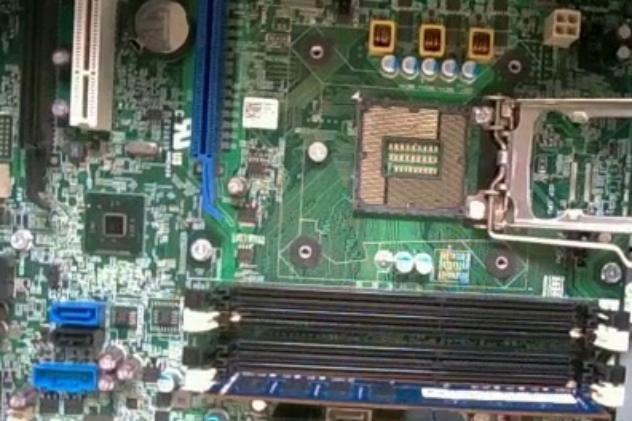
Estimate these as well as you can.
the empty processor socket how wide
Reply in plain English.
The physical width of the empty processor socket comes out to 41 mm.
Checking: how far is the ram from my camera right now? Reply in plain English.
From the lens, the ram is about 224 mm away.
